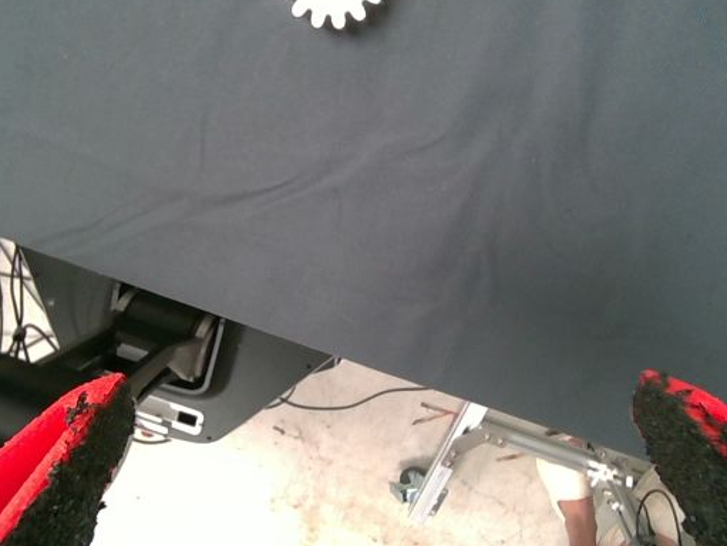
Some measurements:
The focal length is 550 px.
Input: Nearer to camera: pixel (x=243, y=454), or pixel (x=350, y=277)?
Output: pixel (x=350, y=277)
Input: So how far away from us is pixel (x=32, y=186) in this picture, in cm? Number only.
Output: 28.9
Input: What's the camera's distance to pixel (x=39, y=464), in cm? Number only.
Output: 7.4
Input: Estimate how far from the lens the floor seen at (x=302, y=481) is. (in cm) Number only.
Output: 139.8
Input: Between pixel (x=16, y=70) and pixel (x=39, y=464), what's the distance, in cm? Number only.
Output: 26.8
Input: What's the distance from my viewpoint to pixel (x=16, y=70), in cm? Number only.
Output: 26.6
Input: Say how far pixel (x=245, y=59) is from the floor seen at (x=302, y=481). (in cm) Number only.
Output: 130.1
